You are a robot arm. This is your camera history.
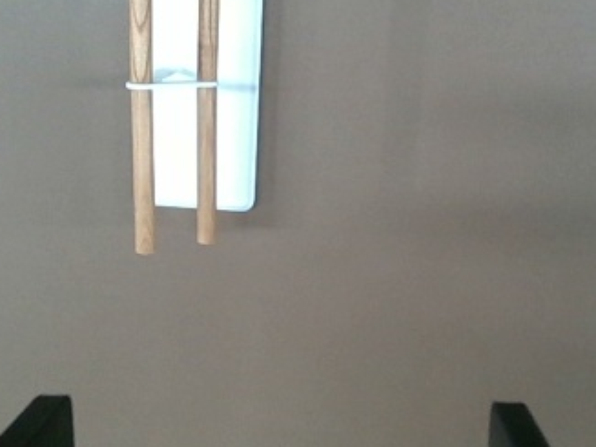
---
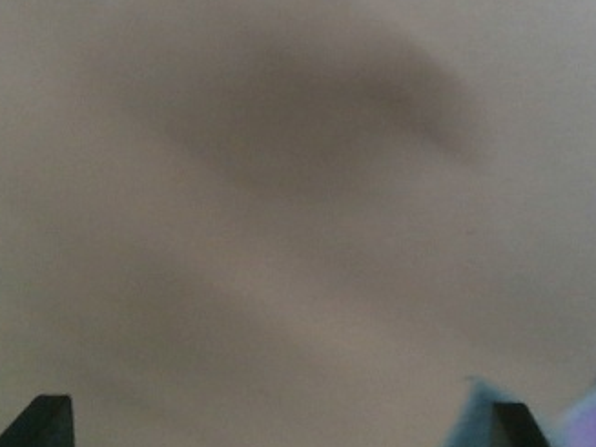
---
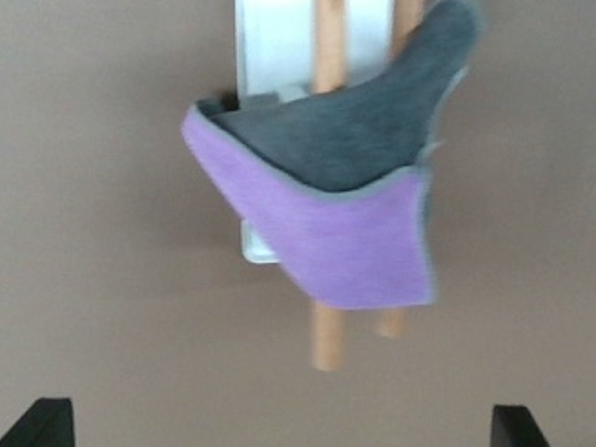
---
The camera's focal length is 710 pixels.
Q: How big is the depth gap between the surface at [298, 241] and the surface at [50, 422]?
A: 20.5 cm
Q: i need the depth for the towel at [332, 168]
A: 32.6 cm
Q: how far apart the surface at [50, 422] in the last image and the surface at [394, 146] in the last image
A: 21.9 cm
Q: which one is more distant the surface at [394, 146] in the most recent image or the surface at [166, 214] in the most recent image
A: The surface at [166, 214] in the most recent image
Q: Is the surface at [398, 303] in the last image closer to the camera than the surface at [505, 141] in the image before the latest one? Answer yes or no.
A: Yes
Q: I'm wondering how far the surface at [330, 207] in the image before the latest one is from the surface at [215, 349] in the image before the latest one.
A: 15.9 cm
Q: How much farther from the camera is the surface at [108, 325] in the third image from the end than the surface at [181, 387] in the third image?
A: 13.6 cm
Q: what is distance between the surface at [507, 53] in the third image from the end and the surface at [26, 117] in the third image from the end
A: 41.6 cm
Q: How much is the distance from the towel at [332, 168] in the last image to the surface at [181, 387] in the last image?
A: 27.3 cm
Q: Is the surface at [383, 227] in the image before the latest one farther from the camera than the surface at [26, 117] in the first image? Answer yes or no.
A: No
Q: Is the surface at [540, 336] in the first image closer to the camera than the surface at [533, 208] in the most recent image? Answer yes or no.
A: No
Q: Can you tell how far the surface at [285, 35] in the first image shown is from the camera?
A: 58.3 cm
